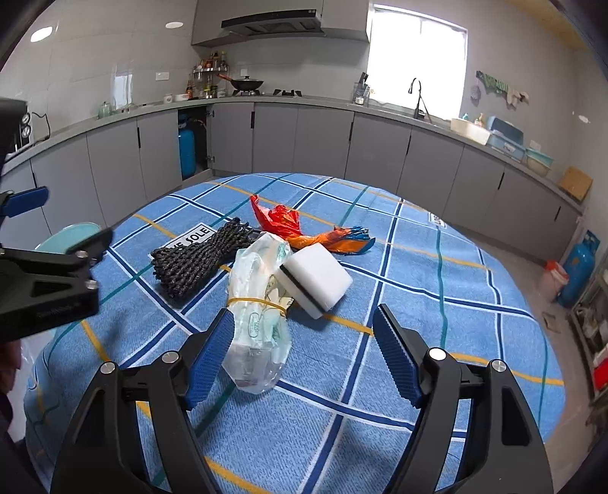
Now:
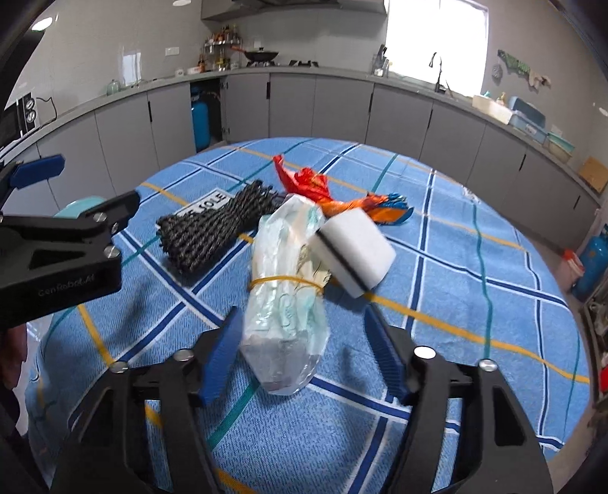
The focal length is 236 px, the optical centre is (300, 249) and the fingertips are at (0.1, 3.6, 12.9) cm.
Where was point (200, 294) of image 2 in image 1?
[187, 314]
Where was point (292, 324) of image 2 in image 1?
[260, 336]
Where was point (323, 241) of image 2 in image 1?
[286, 273]
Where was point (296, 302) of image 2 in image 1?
[263, 320]
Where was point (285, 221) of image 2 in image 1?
[257, 255]
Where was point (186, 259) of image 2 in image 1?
[176, 286]
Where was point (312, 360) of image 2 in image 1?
[276, 367]
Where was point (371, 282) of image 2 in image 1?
[327, 305]
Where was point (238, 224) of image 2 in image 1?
[220, 256]
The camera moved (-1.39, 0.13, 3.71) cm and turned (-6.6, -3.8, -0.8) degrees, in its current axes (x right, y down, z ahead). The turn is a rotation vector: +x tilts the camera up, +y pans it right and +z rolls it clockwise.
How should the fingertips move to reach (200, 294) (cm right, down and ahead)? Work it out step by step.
Match in image 1: (187, 314)
Lens distortion: too large to triangulate
Depth by eye ≈ 16.6 cm
Right of the camera ≈ -7.7 cm
Down from the camera ≈ 3.4 cm
From the fingertips = (right, down, depth) − fingertips = (-7.7, 3.4, 16.6) − (0.1, 3.6, 12.9) = (-7.8, -0.2, 3.7) cm
Would the fingertips close on that exact spot? no
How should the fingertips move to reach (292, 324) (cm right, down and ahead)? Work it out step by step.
Match in image 1: (260, 336)
Lens distortion: too large to triangulate
Depth by eye ≈ 11.3 cm
Right of the camera = (x − centre x) × depth / focal length = (292 − 300) × 11.3 / 236 = -0.4 cm
Down from the camera = (y − centre y) × depth / focal length = (324 − 249) × 11.3 / 236 = 3.6 cm
From the fingertips = (right, down, depth) − fingertips = (-0.4, 3.6, 11.3) − (0.1, 3.6, 12.9) = (-0.5, 0.0, -1.6) cm
Would the fingertips close on that exact spot? yes
